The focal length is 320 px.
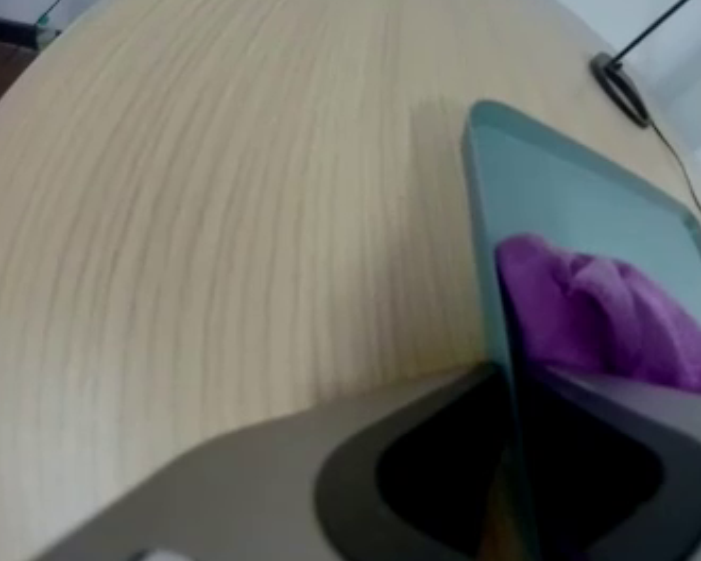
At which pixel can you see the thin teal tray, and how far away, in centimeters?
(580,198), 16.9 centimeters

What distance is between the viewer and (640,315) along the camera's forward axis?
3.30 inches

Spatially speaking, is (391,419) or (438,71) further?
(438,71)

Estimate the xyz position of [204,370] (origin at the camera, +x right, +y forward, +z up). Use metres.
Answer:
(-0.040, 0.092, -0.025)

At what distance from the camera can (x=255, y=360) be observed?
97 mm

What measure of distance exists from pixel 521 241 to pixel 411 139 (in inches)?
2.93

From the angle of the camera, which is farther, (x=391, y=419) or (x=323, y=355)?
(x=323, y=355)

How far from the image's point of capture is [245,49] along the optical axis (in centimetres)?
13.2

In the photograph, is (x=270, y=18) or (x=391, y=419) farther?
(x=270, y=18)

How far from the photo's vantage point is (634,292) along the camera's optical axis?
3.40 inches

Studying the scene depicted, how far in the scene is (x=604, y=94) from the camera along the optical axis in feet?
0.985

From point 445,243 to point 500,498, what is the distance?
0.346 ft

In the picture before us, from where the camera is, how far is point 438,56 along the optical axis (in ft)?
0.599

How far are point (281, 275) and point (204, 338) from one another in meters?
0.029

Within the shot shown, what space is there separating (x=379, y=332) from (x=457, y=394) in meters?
0.033

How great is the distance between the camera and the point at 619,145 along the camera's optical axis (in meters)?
0.245

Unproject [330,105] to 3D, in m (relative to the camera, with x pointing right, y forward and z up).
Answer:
(-0.013, 0.136, 0.077)

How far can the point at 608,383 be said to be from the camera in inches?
2.84
